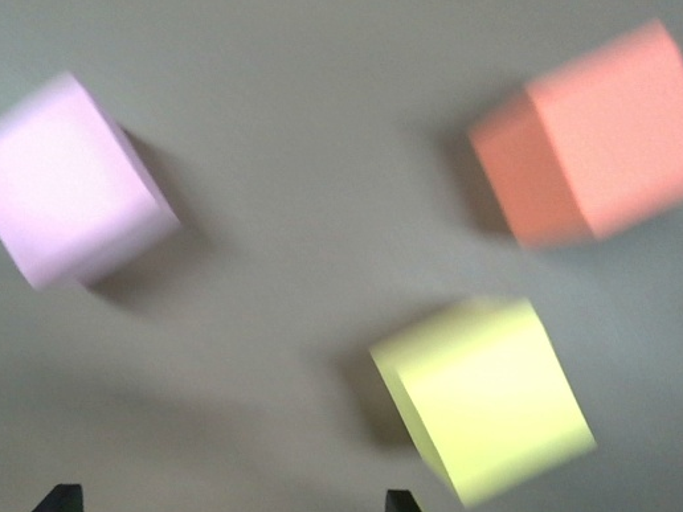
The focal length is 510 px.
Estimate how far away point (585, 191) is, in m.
0.209
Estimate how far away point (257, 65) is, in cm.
26.3
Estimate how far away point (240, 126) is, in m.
0.265
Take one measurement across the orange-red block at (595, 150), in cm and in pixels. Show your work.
Actual size ≈ 9.0 cm
Edge pixels: (556, 70), (631, 224)
Size in pixels = sqrt((631 - 556)^2 + (224 - 70)^2) = 171 px
